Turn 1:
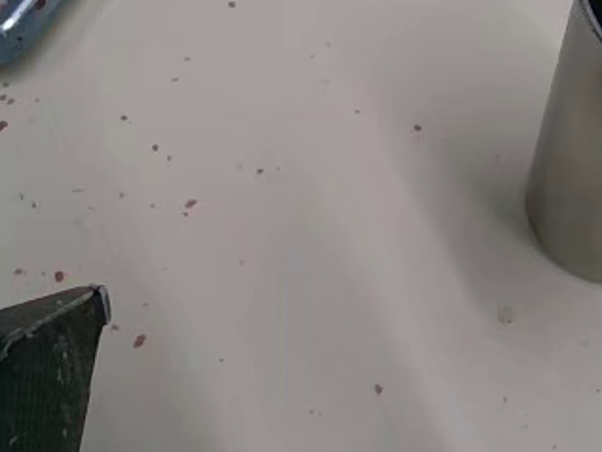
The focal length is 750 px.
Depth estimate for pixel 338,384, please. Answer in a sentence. That's 7.8 inches.
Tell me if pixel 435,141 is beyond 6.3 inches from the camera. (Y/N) Y.
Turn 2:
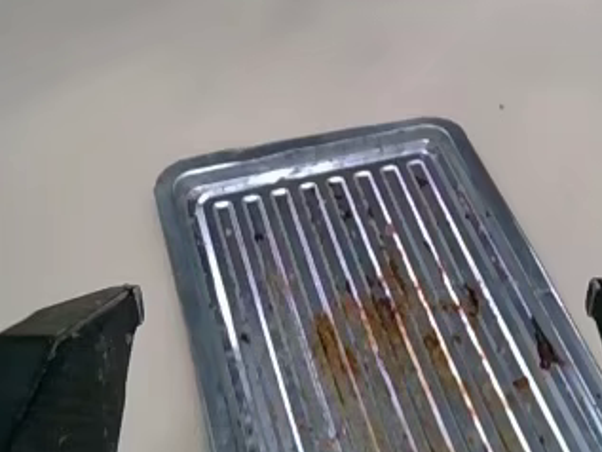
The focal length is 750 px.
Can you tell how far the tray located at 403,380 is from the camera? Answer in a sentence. It's roughly 10.5 inches from the lens.
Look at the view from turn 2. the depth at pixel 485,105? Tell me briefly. Close to 13.8 inches.
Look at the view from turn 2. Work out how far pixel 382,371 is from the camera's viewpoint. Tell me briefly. Maybe 10.6 inches.
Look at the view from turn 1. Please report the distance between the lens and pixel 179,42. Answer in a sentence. It's roughly 10.1 inches from the lens.
